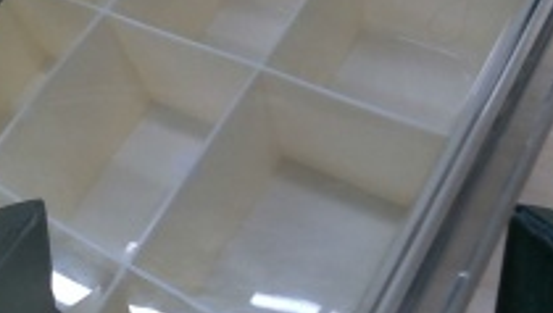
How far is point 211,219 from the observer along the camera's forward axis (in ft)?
0.538

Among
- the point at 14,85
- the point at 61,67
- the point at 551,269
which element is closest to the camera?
the point at 551,269

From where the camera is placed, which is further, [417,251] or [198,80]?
[198,80]

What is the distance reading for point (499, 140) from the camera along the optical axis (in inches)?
4.14

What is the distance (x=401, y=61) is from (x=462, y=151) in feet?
0.354

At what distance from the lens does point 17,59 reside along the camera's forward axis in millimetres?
213

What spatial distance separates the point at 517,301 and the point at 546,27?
0.180 feet

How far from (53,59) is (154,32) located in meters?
0.077

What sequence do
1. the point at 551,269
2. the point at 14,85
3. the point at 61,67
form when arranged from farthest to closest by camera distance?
the point at 14,85 > the point at 61,67 > the point at 551,269

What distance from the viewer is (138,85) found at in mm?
199

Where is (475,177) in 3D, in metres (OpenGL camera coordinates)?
(0.034, -0.004, -0.101)

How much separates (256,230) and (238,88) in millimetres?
46

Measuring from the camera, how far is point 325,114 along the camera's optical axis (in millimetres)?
158

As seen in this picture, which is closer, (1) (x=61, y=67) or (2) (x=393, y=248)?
(2) (x=393, y=248)

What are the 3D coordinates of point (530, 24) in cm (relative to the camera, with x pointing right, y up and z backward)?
(4.9, 2.5, -11.7)

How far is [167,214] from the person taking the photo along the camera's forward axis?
0.141m

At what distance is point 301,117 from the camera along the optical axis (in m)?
0.165

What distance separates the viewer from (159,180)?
0.643ft

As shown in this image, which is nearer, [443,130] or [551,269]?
[551,269]

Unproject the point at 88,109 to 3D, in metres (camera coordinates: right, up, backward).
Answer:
(-0.061, 0.015, -0.182)

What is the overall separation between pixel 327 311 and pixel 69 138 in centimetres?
9.7

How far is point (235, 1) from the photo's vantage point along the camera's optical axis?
0.746ft

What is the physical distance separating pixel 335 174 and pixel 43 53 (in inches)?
4.94
